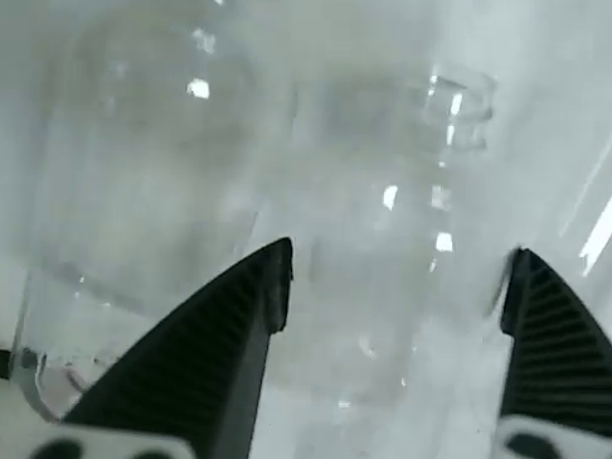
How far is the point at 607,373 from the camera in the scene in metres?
0.092

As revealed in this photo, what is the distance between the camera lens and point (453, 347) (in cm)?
17.2

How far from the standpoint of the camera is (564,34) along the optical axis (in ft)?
0.416

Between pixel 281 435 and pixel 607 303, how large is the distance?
0.111m

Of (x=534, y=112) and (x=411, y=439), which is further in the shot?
(x=411, y=439)

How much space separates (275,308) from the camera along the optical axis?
130mm

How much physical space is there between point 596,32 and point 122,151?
11.8cm

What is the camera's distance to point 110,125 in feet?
0.473

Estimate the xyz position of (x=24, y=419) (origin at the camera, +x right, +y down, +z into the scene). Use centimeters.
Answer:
(-8.3, 5.6, 17.7)

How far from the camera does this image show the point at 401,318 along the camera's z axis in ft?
0.550

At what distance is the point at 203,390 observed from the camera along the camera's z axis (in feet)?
0.308

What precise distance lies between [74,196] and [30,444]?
8.9 centimetres

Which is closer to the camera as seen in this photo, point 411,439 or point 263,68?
point 263,68

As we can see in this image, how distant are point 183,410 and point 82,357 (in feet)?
0.339

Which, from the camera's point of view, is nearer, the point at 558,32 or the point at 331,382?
the point at 558,32

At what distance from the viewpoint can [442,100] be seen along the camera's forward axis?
0.136 meters

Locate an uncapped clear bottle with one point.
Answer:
[389, 228]

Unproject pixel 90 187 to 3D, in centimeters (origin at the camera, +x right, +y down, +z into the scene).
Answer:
(-5.6, -1.1, 15.3)
